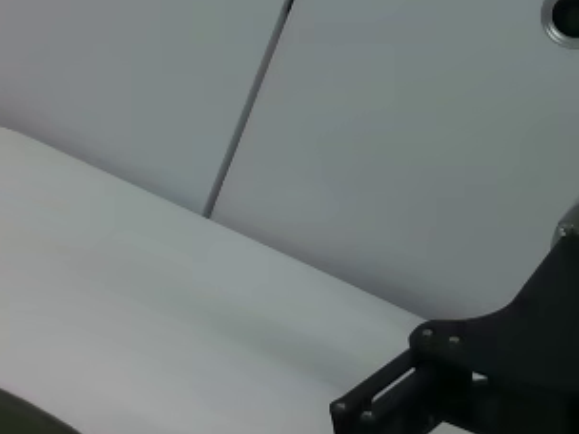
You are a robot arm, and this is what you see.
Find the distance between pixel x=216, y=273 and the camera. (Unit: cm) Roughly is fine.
75 centimetres or so.
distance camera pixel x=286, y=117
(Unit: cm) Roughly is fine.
83 centimetres or so.
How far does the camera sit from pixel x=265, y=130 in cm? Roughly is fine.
It's roughly 84 centimetres from the lens.
